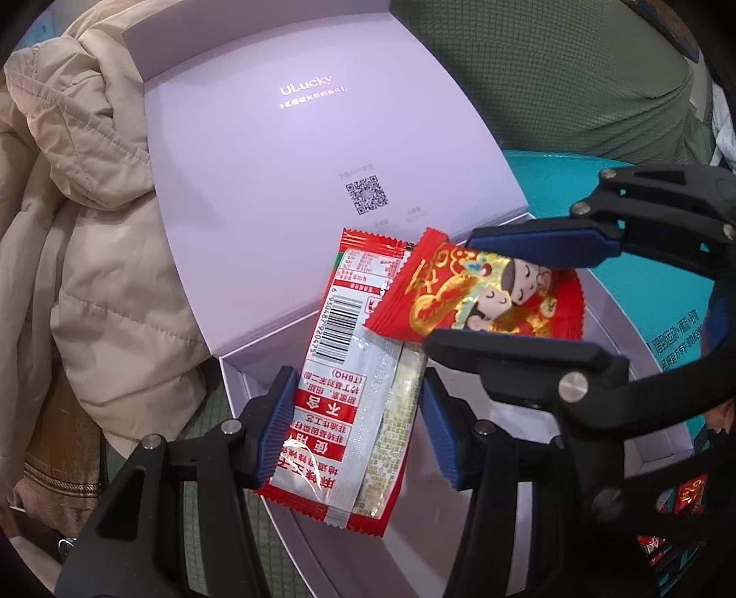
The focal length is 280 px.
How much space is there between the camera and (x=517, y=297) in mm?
108

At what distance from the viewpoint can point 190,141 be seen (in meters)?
0.130

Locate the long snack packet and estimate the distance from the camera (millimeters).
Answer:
(350,382), 111 millimeters

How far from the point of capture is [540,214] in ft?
0.786

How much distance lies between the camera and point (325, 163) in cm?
14.4

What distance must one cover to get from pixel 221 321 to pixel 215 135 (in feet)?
0.361

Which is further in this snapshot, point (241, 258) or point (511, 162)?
point (511, 162)

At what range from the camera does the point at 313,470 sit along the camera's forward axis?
0.098 meters

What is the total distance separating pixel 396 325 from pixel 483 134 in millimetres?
153

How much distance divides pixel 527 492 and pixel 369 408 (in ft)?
0.420

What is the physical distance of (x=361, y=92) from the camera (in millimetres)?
148

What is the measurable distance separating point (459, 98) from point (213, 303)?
210 millimetres

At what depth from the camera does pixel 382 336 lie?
115mm

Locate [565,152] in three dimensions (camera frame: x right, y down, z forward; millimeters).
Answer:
(310, -220, 302)

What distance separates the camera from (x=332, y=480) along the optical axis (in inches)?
3.79

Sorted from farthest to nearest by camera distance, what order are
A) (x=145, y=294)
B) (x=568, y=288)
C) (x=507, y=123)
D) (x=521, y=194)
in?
(x=507, y=123), (x=521, y=194), (x=145, y=294), (x=568, y=288)

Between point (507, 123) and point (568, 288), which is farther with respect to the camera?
point (507, 123)

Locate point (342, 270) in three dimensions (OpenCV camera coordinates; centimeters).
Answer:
(-0.8, -1.3, 13.1)
